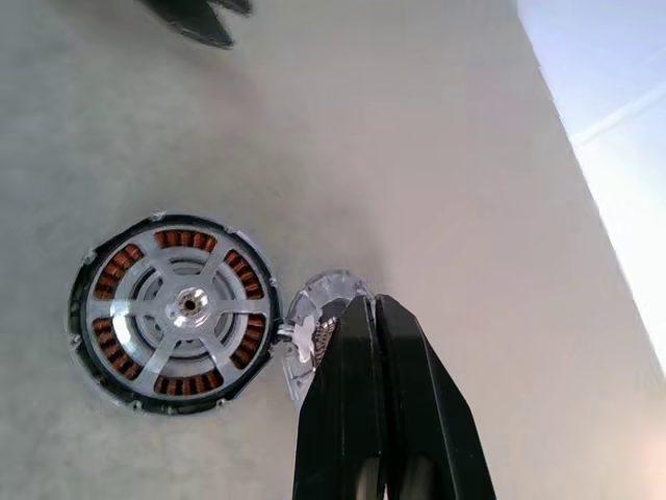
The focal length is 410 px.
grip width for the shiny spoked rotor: 8.1 cm
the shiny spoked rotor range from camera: 16.7 cm
